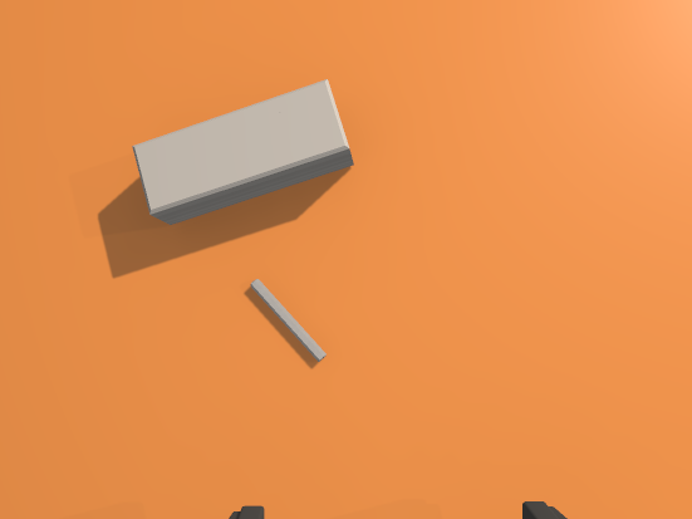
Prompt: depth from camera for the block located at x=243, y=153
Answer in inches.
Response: The block located at x=243, y=153 sits about 6.9 inches away.

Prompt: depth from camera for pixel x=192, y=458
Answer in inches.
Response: Approximately 7.2 inches.

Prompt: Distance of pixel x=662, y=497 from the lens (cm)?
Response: 17.2 centimetres, roughly.

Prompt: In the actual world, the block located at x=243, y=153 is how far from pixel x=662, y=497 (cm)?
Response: 14.6 centimetres or so.

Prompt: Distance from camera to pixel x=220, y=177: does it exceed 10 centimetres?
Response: yes

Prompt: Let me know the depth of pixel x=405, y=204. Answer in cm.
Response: The camera is 18.8 centimetres from pixel x=405, y=204.

